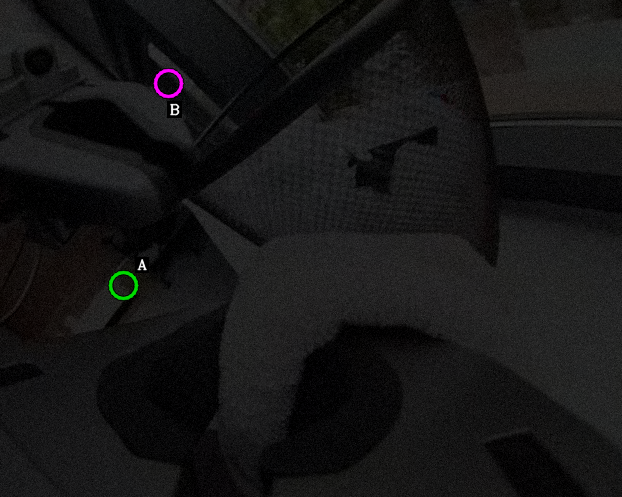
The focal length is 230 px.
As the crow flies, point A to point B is 1.790 meters.
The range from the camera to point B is 0.673 meters.
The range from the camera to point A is 1.662 meters.
